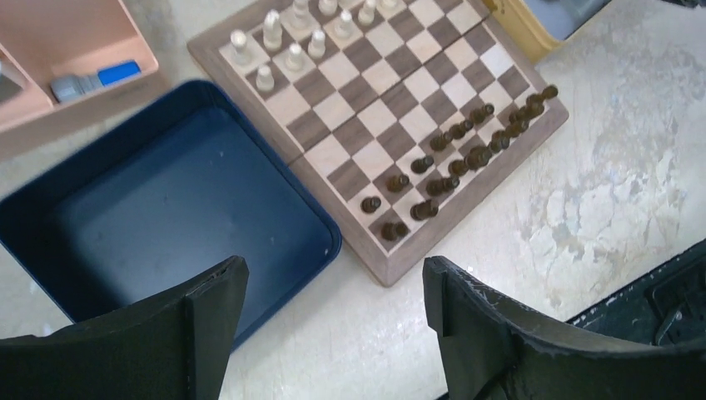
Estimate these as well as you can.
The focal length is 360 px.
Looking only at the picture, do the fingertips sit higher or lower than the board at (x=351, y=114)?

Lower.

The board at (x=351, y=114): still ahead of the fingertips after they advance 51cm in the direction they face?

No.

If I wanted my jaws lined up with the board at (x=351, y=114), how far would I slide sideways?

Right by 0.2cm.

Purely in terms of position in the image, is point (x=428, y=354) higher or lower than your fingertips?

Lower.

